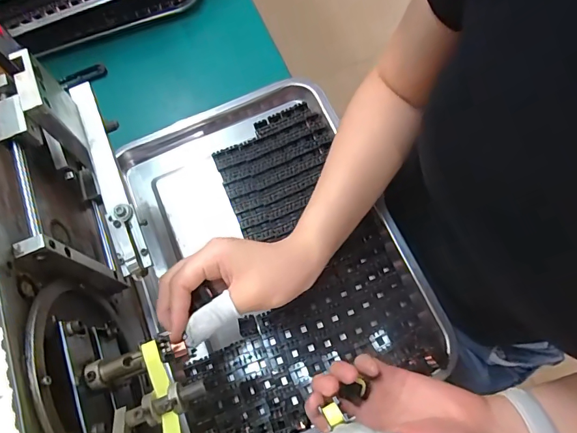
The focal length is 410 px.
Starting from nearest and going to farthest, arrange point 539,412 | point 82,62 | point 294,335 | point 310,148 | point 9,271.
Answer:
point 9,271
point 539,412
point 294,335
point 310,148
point 82,62

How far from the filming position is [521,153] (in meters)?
0.362

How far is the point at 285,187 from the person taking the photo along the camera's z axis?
48.3 cm

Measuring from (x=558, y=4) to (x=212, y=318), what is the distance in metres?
0.344

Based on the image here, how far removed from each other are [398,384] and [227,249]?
0.181 m

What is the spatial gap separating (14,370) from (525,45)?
0.411 m

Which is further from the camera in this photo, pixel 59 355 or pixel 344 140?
pixel 344 140

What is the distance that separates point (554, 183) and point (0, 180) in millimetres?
430

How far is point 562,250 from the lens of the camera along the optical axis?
0.347m

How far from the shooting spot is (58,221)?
0.334m

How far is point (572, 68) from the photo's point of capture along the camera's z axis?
0.331 meters

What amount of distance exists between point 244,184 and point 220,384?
225mm

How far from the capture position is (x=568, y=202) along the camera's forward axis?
0.352m

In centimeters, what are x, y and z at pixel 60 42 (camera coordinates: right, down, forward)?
(-32.3, -24.5, 57.2)

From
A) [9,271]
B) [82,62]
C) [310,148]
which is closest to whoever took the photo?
[9,271]

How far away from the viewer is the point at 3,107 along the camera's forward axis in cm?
29.3

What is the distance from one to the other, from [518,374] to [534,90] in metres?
0.391

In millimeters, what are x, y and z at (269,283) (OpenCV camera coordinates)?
(-15, 53, 319)

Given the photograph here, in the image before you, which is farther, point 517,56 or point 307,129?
point 307,129

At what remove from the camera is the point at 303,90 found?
0.527m

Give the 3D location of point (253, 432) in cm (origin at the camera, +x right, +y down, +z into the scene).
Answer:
(-3.4, 21.0, 38.7)

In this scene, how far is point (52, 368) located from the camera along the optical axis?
0.246m
